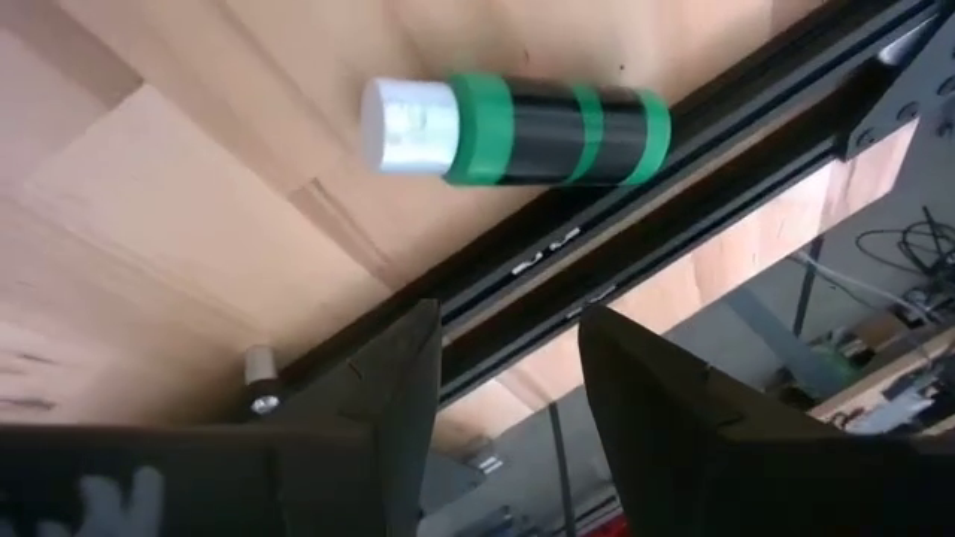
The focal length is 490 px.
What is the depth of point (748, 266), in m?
0.30
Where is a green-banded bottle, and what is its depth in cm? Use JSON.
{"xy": [521, 127], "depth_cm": 13.8}
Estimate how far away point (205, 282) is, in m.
0.17
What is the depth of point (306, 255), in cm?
17.8
